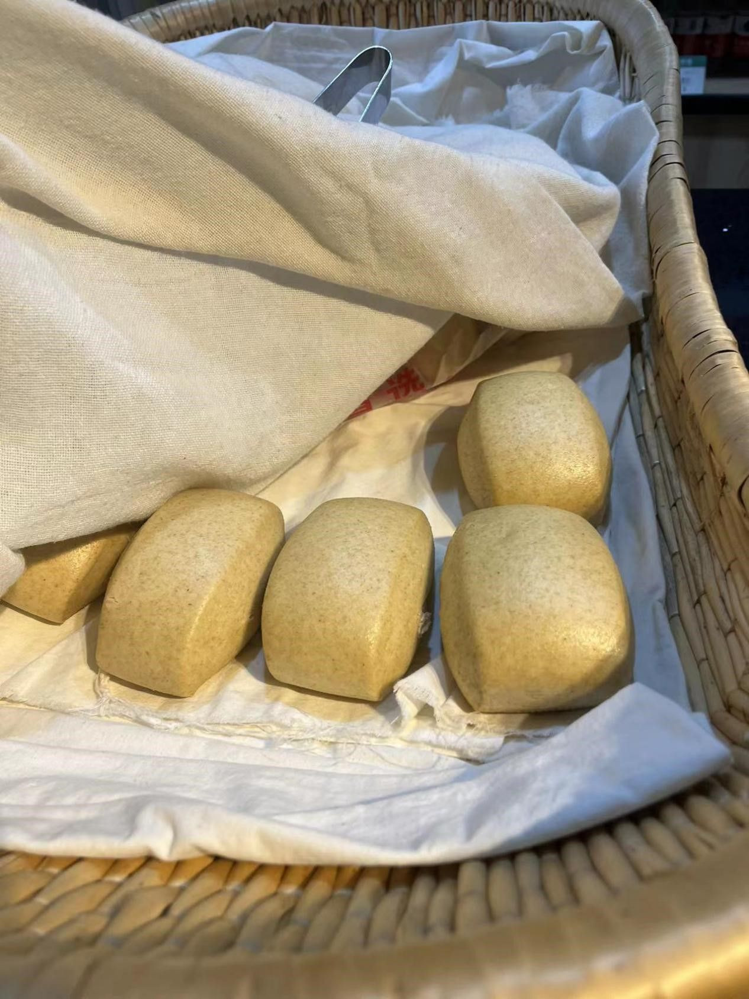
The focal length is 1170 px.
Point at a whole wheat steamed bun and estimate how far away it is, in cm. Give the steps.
Pixel: (188, 591)
Edges: (128, 681), (252, 497)
Size in the image = √((252 − 128)² + (681 − 497)²) = 222 px
Actual size ≈ 8.5 cm
Depth = focal length × actual size ÷ size in the image = 1170 × 8.5 ÷ 222 = 44.8 cm
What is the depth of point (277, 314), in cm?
48.9
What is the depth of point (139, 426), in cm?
45.0
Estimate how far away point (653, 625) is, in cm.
45.2
